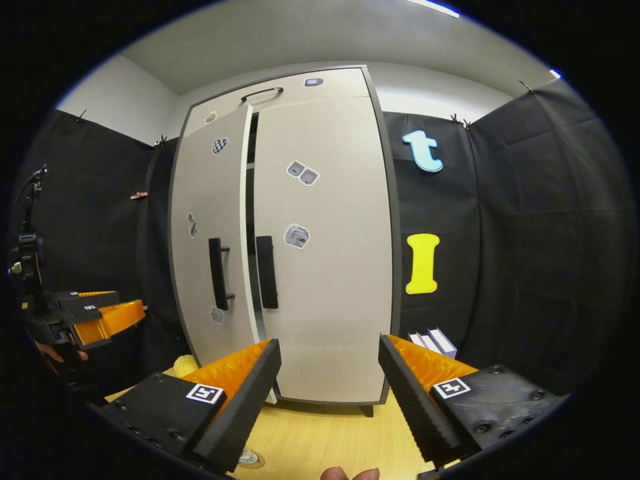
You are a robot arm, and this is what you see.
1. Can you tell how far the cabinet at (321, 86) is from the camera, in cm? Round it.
39 centimetres
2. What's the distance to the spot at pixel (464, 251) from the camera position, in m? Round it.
0.86 metres
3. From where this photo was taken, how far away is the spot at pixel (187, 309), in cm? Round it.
41 centimetres
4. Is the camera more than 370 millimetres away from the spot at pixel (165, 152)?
yes
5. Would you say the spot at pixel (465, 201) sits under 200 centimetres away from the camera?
yes
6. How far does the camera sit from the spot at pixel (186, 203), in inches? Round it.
15 inches
